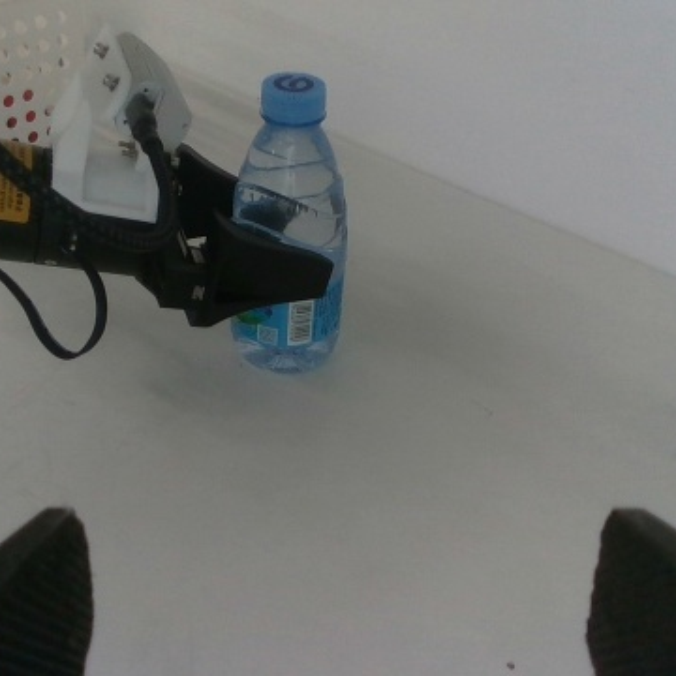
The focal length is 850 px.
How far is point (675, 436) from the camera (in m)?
0.47
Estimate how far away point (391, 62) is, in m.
0.68
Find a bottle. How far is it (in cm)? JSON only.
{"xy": [288, 205], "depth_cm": 41.6}
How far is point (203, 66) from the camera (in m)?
0.83
